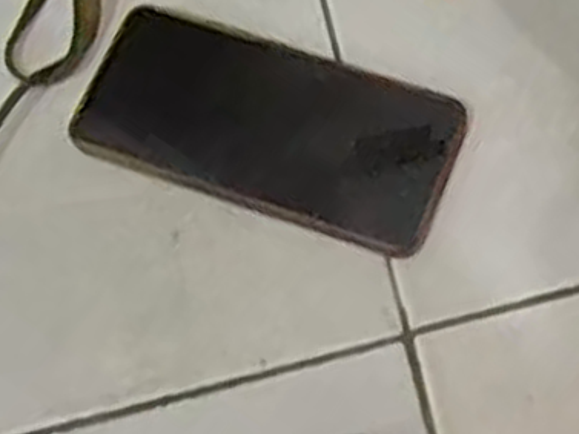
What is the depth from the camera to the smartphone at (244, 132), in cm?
48.5
